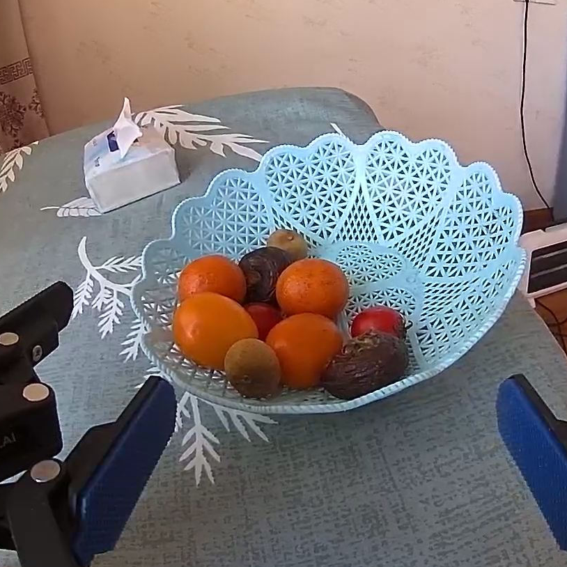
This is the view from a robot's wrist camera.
Longest side of the dark fruit at (370, 362) — how long?
=> About 0.040 m.
I need the actual distance from the small heater at (559, 252) to the light blue lattice basket at (420, 230), not the on-screen one.
=> About 1.126 m.
Depth comparison between the red tomato at (377, 318) and the small heater at (559, 252): which is farther?
=> The small heater.
Pick the farther one: the dark fruit at (370, 362) or the light blue lattice basket at (420, 230).
=> The light blue lattice basket.
